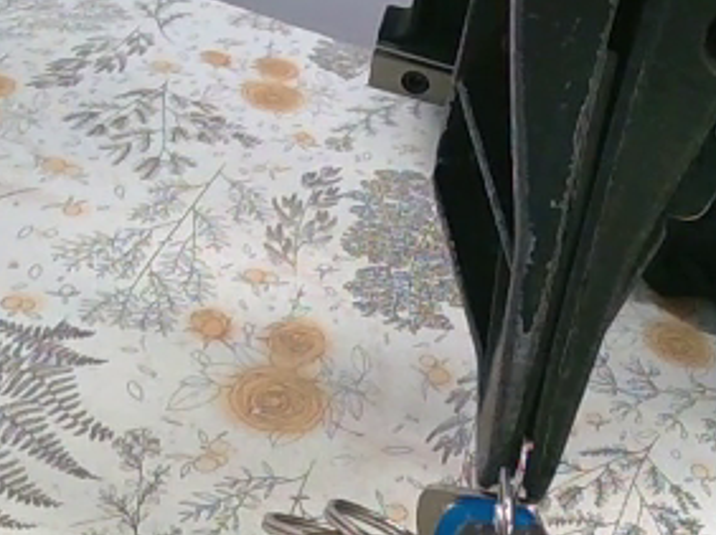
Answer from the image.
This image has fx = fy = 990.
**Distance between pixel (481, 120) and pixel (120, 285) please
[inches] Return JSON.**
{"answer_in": 12.7}

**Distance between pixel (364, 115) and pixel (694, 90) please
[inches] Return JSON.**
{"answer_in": 20.4}

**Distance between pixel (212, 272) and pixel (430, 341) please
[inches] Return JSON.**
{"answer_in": 4.4}

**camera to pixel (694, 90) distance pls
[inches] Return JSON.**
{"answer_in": 5.9}

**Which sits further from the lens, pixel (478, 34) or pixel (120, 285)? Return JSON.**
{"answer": "pixel (120, 285)"}

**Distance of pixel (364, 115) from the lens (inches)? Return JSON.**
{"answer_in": 26.0}

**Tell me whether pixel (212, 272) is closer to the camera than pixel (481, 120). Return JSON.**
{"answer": false}

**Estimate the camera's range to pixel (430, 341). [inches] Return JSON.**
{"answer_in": 18.9}

